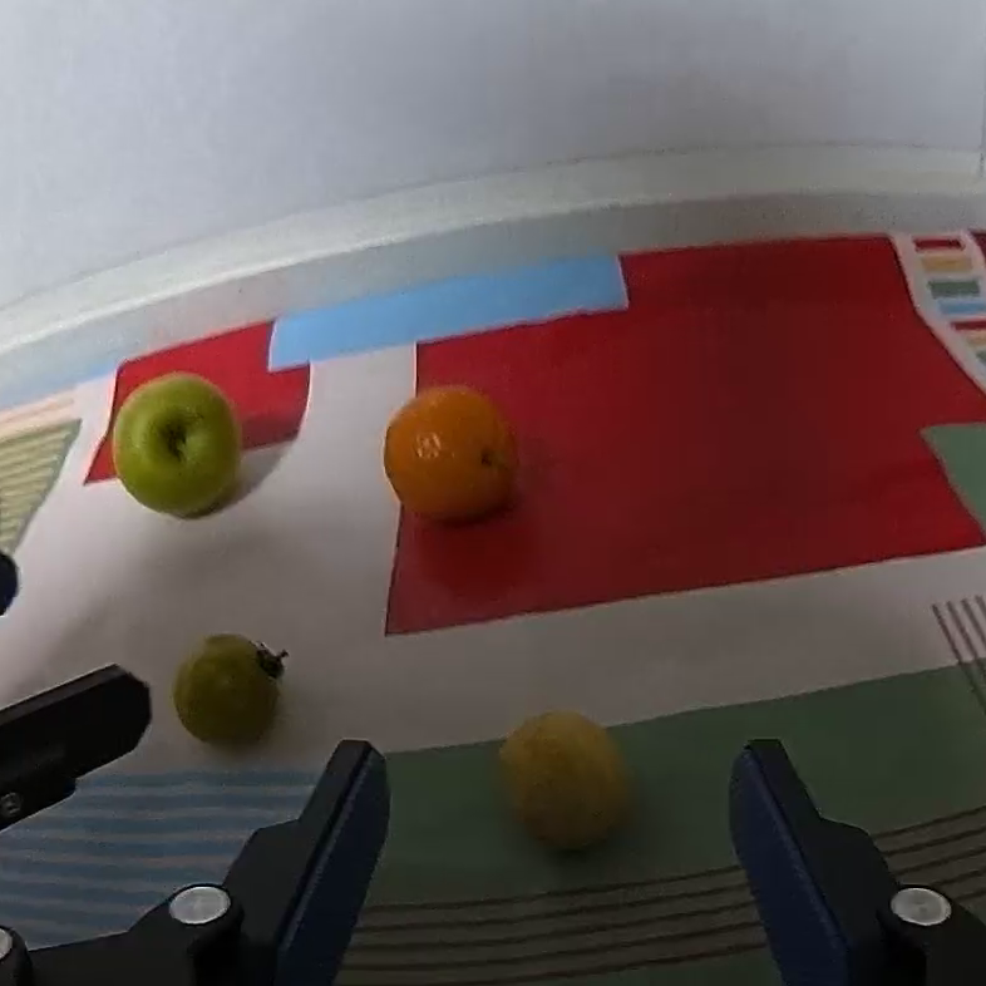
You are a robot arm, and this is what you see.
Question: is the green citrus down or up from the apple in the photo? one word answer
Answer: down

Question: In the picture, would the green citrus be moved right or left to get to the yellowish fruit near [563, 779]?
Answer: right

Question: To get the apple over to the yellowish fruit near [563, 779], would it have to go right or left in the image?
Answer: right

